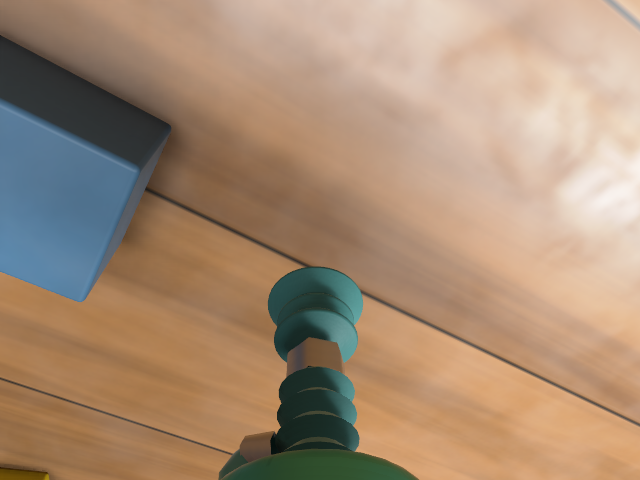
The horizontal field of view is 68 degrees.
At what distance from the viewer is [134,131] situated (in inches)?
6.00

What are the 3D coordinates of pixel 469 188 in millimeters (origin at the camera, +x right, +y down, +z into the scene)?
(59, -20, 187)

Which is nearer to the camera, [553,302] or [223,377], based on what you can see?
[553,302]

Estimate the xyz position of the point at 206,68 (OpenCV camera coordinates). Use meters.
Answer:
(-0.039, -0.059, 0.161)

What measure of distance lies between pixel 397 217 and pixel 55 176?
123 mm

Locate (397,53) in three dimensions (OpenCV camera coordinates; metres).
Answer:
(0.026, -0.063, 0.160)

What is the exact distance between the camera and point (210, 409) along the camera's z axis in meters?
0.26

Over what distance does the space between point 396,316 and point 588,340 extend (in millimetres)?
98

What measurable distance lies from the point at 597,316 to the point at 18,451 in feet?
1.06

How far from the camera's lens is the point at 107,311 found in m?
0.22

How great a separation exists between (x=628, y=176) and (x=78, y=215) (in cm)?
20.1

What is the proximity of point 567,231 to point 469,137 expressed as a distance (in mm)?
64

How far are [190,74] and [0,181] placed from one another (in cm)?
6.8

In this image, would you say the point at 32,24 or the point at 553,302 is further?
the point at 553,302

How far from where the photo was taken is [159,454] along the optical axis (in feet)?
0.91

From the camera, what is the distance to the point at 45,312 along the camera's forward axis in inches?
8.58

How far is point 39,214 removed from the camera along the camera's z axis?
0.14m

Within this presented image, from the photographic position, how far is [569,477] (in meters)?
0.30

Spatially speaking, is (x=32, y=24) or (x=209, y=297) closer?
(x=32, y=24)

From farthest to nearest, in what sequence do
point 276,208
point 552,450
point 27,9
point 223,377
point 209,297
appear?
point 552,450 → point 223,377 → point 209,297 → point 276,208 → point 27,9

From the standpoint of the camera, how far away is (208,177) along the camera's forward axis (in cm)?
18.3

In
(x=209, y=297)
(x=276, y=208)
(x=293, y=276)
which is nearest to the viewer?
(x=293, y=276)

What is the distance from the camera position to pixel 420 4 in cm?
15.2
